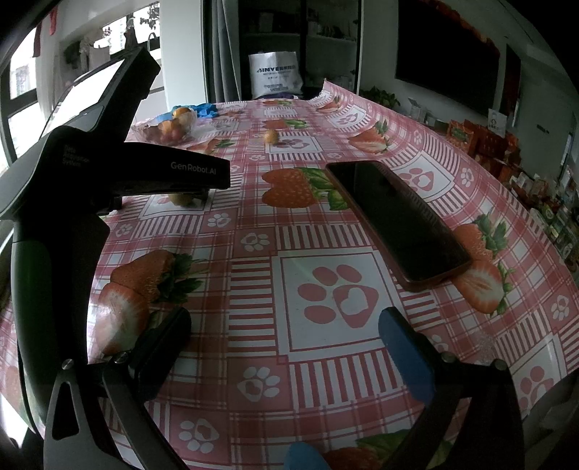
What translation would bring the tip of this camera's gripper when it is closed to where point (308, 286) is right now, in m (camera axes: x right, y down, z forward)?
(0.014, -0.013, 0.004)

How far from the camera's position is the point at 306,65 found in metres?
1.302

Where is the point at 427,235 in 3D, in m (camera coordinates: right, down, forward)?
(0.113, -0.010, 0.149)

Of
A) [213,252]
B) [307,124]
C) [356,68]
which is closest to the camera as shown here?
[213,252]

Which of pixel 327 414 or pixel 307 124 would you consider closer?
pixel 327 414

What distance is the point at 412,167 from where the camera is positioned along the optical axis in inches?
8.96

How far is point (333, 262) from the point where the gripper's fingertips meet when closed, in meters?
0.044

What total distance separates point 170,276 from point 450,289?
0.642 feet

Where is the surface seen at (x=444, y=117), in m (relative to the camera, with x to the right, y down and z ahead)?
(1.850, -1.495, 1.729)

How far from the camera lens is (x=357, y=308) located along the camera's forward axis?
0.121 meters

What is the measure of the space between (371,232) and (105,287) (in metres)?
0.208

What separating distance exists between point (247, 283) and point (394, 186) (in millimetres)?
168

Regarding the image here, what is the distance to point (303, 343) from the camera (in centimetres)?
10.8

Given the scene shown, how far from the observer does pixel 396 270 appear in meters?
0.134

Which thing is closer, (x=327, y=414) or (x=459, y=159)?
(x=327, y=414)

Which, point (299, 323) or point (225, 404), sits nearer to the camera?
point (225, 404)

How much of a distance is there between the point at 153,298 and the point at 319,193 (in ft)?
0.541

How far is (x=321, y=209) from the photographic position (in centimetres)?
18.7

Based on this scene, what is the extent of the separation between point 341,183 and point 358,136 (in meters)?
0.190

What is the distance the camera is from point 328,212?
184mm

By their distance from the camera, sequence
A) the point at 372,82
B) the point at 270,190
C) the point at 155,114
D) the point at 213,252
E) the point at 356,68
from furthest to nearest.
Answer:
1. the point at 372,82
2. the point at 356,68
3. the point at 155,114
4. the point at 270,190
5. the point at 213,252

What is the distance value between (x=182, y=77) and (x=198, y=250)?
1.420 m

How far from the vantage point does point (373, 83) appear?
1528mm

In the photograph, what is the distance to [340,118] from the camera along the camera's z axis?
40.4 cm

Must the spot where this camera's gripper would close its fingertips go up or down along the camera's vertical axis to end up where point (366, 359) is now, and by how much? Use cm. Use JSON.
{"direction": "down", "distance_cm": 2.2}

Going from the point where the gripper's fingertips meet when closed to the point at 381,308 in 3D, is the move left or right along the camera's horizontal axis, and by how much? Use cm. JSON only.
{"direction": "right", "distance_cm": 5.7}

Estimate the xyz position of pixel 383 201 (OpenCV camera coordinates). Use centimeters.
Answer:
(8.7, -4.0, 17.9)
